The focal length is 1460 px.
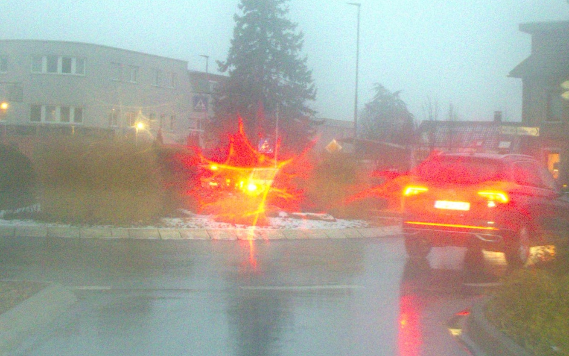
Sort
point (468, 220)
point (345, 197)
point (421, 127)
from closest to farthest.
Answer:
point (468, 220) < point (345, 197) < point (421, 127)

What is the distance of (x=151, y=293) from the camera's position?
81.3ft

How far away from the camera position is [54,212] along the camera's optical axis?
24545 mm

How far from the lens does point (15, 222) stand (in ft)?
77.7

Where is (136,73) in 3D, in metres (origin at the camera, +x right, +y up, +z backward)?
(-7.66, 5.35, -75.67)

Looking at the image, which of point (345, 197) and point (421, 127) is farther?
point (421, 127)

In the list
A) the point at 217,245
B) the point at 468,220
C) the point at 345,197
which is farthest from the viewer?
the point at 345,197

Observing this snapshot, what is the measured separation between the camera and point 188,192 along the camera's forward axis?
25748mm

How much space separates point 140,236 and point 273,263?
2.94 metres

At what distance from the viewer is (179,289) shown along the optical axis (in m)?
25.4

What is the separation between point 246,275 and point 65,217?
3.41m

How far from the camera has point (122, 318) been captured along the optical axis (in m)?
24.6

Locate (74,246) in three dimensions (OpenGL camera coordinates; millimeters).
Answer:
(-3480, -1132, -24303)

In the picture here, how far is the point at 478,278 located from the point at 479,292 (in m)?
0.21

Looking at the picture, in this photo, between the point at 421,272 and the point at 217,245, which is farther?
the point at 217,245

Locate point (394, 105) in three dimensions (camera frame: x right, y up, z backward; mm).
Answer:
(4796, 3157, -63919)

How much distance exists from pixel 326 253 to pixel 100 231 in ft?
26.1

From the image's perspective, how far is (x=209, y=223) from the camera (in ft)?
82.2

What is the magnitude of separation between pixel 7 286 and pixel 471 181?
9387 mm

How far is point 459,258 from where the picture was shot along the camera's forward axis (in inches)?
828

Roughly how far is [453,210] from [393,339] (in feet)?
6.65

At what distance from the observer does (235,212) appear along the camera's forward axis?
25.7 m

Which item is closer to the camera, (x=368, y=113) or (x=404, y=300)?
(x=404, y=300)
